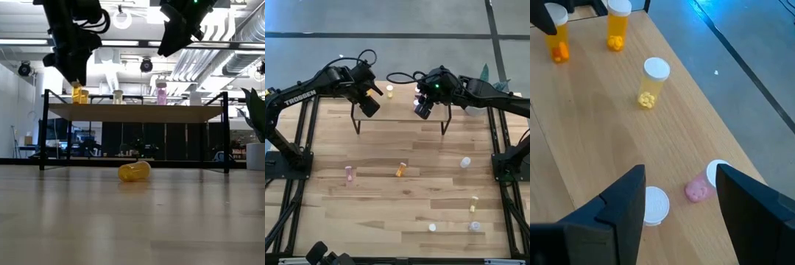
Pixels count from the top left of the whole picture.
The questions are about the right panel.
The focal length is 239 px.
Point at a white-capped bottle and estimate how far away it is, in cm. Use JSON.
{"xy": [655, 204], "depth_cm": 17.2}
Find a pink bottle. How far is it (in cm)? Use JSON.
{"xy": [698, 190], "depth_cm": 23.7}
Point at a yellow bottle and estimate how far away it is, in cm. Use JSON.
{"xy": [651, 82], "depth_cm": 23.9}
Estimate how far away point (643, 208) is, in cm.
9.4
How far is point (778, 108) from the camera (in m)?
1.74
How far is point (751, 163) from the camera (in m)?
0.28
